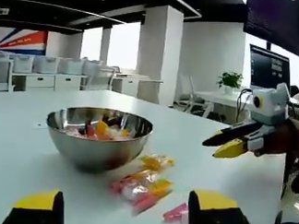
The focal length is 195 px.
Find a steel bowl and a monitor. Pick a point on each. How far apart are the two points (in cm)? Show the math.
Steel bowl: pixel (99, 152), depth ≈ 27.7 cm
Monitor: pixel (277, 14), depth ≈ 70.9 cm
Offset in the image plane ≈ 97.6 cm
Depth offset = 70.9 - 27.7 = 43.2 cm
Total distance = √(offset in the image plane² + depth offset²) = √(97.6² + 43.2²) = 106.7 cm
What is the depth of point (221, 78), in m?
2.80
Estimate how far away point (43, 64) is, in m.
2.35
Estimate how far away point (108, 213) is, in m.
0.23
